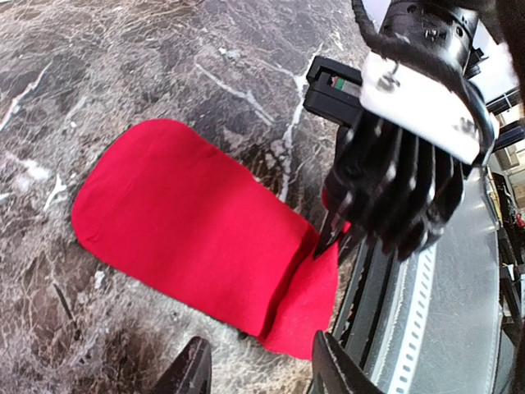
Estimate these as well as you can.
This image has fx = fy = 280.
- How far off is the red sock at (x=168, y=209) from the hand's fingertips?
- 78 millimeters
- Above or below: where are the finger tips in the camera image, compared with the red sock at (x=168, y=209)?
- below
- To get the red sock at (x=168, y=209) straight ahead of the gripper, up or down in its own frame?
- up
